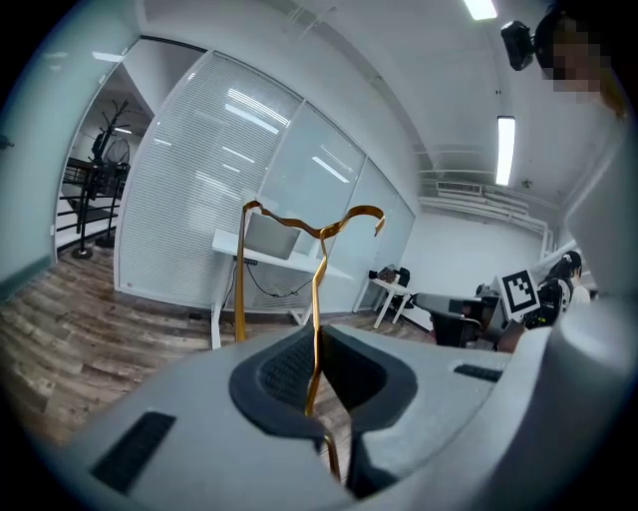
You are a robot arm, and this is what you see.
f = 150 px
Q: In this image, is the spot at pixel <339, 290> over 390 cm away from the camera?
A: No
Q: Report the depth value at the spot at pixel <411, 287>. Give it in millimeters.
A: About 3070 mm
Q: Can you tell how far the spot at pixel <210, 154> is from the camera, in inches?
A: About 37.0 in
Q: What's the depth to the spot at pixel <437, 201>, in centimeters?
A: About 267.6 cm
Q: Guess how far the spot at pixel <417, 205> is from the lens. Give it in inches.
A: About 121.5 in
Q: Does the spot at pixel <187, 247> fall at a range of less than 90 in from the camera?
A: Yes
